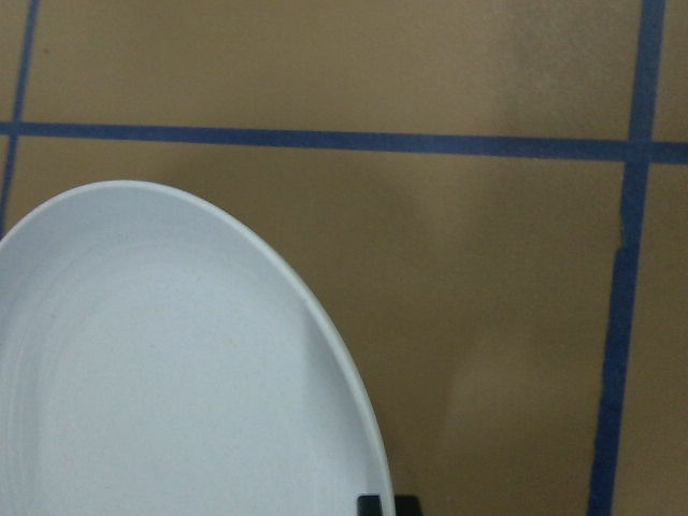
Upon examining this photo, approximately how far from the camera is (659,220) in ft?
0.741

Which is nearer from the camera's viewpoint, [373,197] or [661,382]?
[661,382]

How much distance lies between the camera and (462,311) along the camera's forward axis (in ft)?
0.819

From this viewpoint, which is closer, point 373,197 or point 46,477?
point 46,477

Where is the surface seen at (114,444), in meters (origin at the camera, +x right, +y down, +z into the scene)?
(-0.095, 0.077, 0.204)

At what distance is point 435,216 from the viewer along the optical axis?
0.848 ft

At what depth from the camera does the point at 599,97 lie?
238 mm

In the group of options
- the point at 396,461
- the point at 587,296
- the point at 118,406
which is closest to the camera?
the point at 118,406

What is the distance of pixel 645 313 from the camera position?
0.737 ft

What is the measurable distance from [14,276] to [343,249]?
154mm

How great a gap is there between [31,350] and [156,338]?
0.064m

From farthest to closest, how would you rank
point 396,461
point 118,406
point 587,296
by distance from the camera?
point 396,461
point 587,296
point 118,406

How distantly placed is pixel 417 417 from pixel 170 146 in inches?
8.78

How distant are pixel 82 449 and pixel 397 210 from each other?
0.184 m

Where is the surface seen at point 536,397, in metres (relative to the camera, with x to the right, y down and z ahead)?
(0.091, 0.067, 0.236)

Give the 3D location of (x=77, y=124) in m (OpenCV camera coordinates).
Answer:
(-0.187, -0.092, 0.347)

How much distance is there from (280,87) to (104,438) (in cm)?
20.6

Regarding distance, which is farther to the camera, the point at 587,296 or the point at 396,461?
the point at 396,461

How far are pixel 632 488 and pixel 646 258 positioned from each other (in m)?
0.103

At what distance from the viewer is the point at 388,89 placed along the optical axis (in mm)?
273

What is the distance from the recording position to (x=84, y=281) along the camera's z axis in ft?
0.691

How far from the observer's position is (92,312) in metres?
0.210

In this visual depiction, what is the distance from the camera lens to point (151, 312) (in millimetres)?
204
